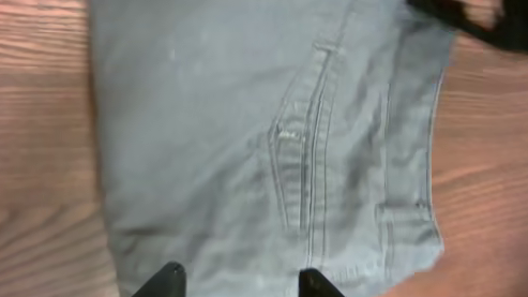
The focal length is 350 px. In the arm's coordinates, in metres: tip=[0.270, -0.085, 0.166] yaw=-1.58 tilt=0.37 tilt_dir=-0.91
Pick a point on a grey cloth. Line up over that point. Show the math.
Grey cloth: pixel (270, 61)
Where the gripper would land: (175, 150)
Gap right in the image ≈ 0.072 m
Gap up in the image ≈ 0.065 m
Image right, in the arm's axes = (cos(yaw), sin(yaw)) = (cos(-1.58), sin(-1.58)) = (-0.009, -1.000)
Image up, in the arm's axes = (-sin(yaw), cos(yaw)) = (1.000, -0.009)
Move = gap right × image right + gap up × image up = 0.072 × (-0.009, -1.000) + 0.065 × (1.000, -0.009) = (0.064, -0.073) m
New position = tip + move = (0.270, -0.085) + (0.064, -0.073) = (0.334, -0.158) m
Length of the move = √(0.064² + (-0.073)²) = 0.097 m
Already lined up (within 0.02 m)? 0.097 ≥ 0.02, so no
